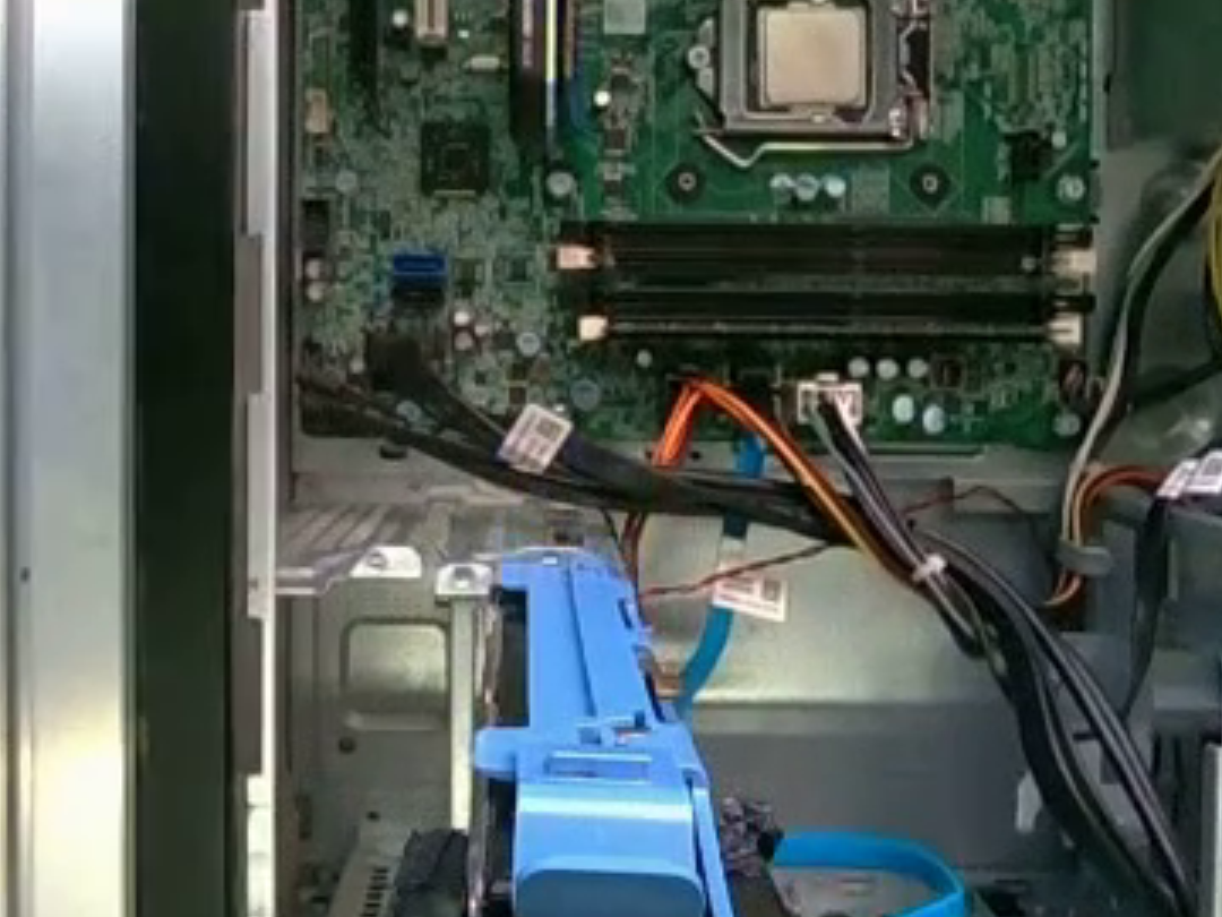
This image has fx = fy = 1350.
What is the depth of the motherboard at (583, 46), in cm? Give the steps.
Actual size ≈ 24.4 cm
Endpoints: (297, 40), (1091, 57)
Size in the image = √((1091 - 297)² + (57 - 40)²) = 794 px
Distance from the camera = focal length × actual size / size in the image = 1350 × 24.4 / 794 = 41.5 cm
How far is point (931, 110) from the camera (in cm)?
41.1
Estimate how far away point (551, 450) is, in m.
0.346
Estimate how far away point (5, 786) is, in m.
0.443
